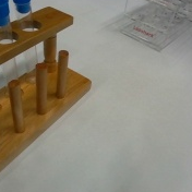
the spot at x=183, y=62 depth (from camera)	363 millimetres
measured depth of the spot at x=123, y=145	241 millimetres
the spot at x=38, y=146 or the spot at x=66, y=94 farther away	the spot at x=66, y=94
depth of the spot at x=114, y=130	253 millimetres
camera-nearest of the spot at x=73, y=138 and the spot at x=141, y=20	the spot at x=73, y=138
